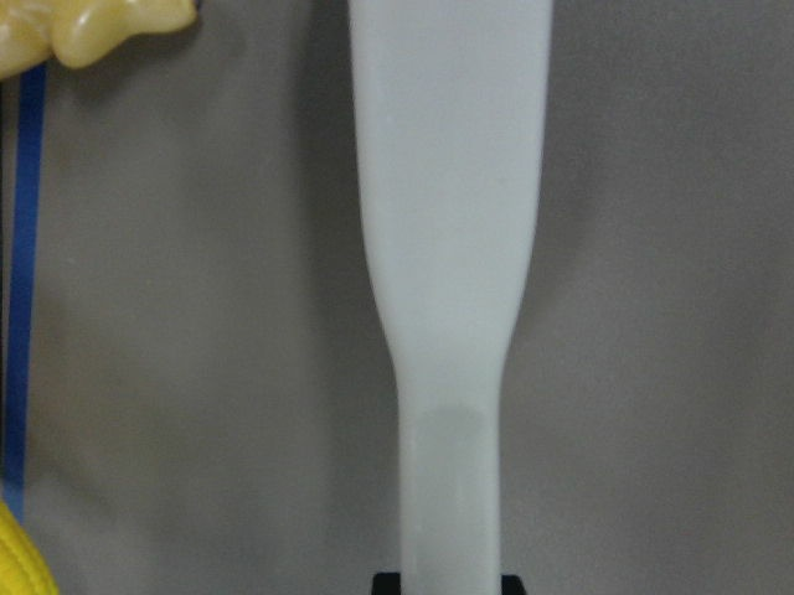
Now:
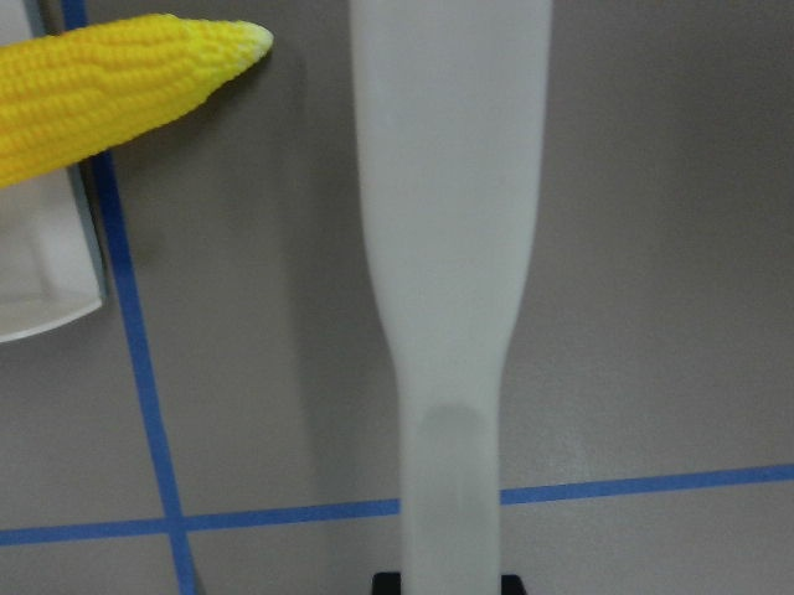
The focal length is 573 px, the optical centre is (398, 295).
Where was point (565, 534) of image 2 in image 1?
out of view
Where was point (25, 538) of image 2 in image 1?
out of view
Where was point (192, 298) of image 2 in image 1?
[73, 527]
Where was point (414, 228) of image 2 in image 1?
moved
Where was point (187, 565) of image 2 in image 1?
out of view
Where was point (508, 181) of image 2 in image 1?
moved
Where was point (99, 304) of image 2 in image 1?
out of view
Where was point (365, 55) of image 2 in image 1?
moved
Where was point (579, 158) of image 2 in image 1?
[533, 535]
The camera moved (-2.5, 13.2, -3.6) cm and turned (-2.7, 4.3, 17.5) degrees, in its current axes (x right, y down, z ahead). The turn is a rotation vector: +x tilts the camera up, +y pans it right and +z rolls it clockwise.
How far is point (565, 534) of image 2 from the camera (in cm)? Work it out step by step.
In image 1: out of view, so can't triangulate
Depth by eye ≈ 33.2 cm
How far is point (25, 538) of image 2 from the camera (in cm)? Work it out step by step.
In image 1: out of view, so can't triangulate
Depth by eye ≈ 32.3 cm
